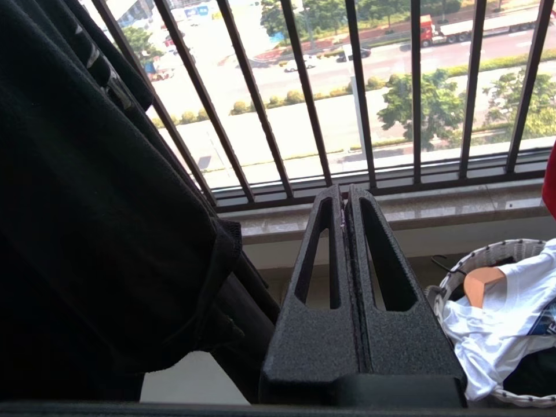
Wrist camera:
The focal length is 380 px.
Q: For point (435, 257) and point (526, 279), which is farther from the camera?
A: point (435, 257)
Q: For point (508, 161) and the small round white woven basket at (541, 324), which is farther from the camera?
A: point (508, 161)
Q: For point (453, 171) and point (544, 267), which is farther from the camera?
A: point (453, 171)
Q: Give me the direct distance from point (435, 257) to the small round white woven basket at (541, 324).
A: 48.6 cm
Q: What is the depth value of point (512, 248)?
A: 87.6 cm
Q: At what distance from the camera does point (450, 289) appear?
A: 86.2 cm
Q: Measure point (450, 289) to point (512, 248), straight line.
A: 19.2 cm
